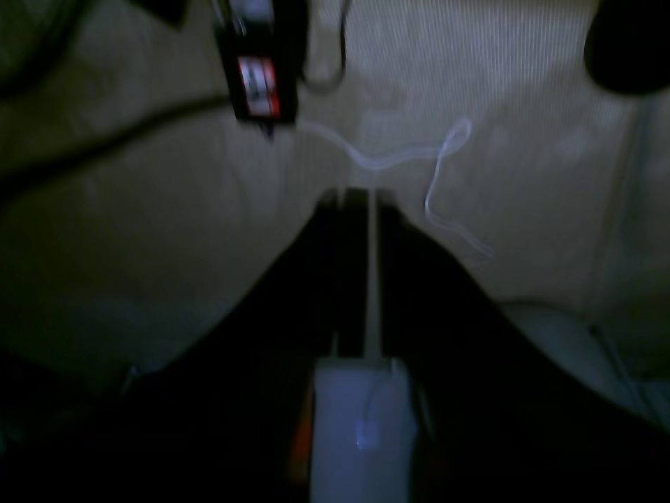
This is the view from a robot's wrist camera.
depth to the spot at (x=384, y=88) = 0.424 m
the spot at (x=541, y=50) depth value = 0.384 m
the spot at (x=477, y=113) depth = 0.436 m
